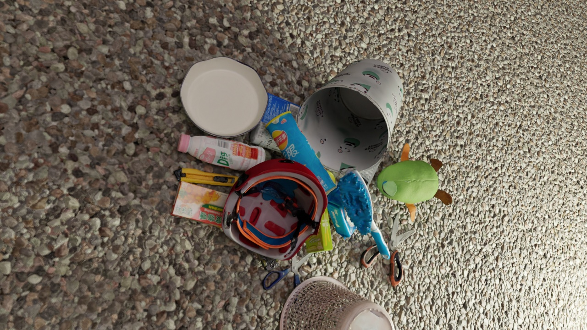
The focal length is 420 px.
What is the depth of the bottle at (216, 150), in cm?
97.4
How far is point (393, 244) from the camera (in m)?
1.161
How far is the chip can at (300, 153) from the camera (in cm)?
98.0
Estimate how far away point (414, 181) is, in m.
1.166
